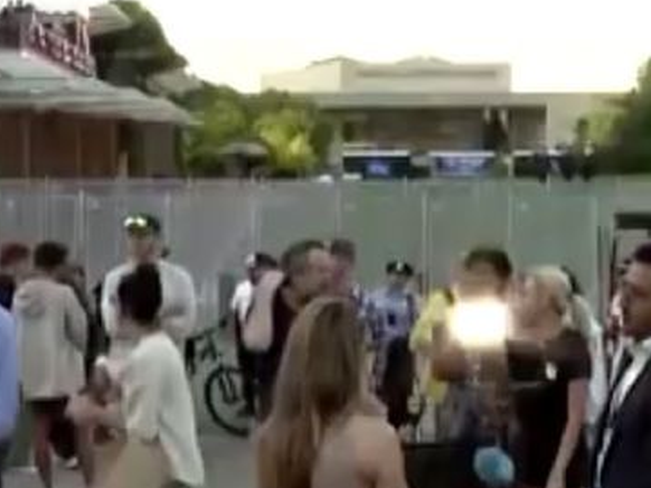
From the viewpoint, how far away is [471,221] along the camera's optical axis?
29.9m

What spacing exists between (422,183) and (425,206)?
109cm

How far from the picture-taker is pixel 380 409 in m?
6.67

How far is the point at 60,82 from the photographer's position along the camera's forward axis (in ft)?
174

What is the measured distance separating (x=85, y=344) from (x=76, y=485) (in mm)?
1123

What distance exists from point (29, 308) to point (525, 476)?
6358 millimetres

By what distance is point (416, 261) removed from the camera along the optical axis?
98.0 feet

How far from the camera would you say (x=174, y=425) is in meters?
10.2

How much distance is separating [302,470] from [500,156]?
63449mm

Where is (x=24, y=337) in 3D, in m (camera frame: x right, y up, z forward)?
(-1.97, -0.61, 16.74)

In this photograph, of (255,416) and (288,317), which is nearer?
(288,317)

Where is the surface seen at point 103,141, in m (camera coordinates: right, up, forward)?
(-5.81, 2.68, 67.20)

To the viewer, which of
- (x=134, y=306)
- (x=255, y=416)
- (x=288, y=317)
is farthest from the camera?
(x=255, y=416)

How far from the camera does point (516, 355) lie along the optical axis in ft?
30.5

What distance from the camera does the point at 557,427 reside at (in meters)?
11.0

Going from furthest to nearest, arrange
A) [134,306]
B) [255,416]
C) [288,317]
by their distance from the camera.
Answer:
[255,416] > [288,317] > [134,306]

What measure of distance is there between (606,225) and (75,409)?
62.1 ft

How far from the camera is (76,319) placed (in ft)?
55.5

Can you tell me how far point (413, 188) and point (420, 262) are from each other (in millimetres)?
1064

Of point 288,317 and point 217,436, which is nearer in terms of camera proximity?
point 288,317

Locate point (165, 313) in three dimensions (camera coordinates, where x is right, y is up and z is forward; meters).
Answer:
(-0.74, -0.32, 11.82)

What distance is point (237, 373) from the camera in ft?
74.2
